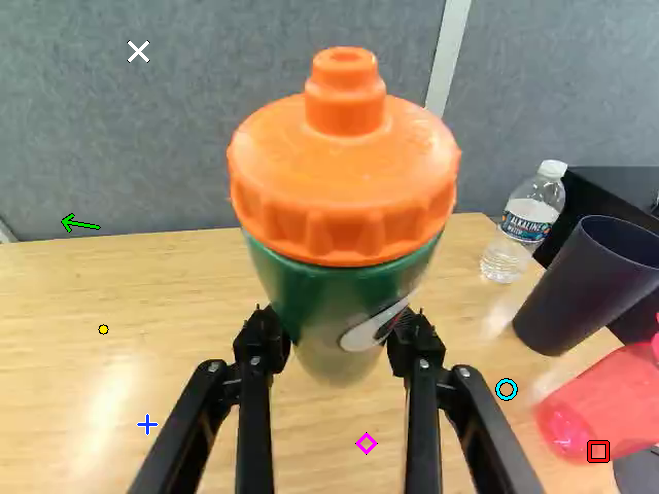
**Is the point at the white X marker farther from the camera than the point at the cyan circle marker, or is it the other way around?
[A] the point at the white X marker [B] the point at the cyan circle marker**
A

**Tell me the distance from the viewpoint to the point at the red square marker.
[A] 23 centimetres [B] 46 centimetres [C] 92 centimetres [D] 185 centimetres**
A

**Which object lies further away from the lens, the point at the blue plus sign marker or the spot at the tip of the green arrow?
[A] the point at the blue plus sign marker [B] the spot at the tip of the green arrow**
B

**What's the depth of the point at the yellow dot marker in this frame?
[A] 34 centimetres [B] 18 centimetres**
A

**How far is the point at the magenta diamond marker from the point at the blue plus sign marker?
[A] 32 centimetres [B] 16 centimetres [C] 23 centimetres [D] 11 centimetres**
C

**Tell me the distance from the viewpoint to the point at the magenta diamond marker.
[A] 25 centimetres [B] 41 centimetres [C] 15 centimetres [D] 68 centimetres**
A

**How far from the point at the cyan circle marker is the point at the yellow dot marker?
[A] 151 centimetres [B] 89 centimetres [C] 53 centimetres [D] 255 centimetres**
C

